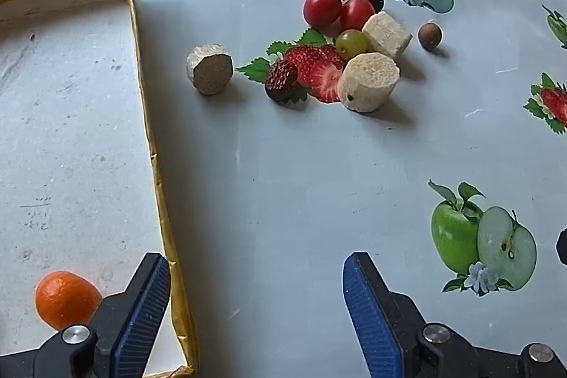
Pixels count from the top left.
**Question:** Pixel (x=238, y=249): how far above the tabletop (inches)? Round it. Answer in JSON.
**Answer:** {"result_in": 0}

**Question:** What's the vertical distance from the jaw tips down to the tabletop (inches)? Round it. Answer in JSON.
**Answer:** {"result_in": 3}

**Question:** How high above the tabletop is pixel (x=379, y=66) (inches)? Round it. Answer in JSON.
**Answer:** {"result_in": 1}

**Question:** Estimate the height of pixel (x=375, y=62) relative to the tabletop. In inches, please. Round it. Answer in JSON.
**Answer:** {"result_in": 1}

